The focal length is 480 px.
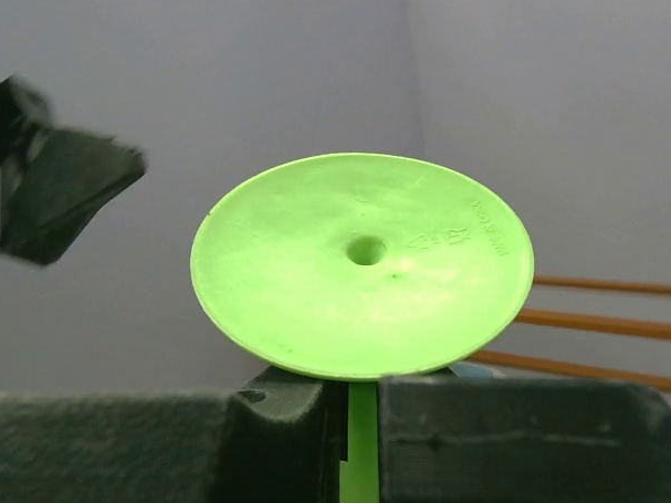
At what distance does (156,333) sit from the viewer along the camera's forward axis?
663 millimetres

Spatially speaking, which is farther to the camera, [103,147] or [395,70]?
[395,70]

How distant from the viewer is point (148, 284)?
0.650 metres

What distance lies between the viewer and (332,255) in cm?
11.4

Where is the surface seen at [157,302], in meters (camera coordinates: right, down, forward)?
(-0.231, 0.067, 0.658)

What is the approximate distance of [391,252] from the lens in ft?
0.374

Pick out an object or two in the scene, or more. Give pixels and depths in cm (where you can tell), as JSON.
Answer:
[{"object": "wooden shelf", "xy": [620, 321], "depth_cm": 39.4}, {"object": "green wine glass", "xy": [362, 266]}]

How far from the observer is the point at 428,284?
0.345ft

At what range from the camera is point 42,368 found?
23.64 inches

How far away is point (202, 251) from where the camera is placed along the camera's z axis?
109 mm

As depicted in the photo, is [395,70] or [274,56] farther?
[395,70]

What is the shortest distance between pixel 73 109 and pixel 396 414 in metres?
0.645

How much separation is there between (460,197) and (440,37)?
723 mm

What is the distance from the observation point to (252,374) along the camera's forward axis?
747mm

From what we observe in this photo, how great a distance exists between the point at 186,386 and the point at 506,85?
0.627 metres

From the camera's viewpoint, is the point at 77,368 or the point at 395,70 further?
the point at 395,70

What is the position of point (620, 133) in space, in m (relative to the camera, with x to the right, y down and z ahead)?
(0.355, -0.147, 0.558)

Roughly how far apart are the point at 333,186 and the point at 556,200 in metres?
0.626
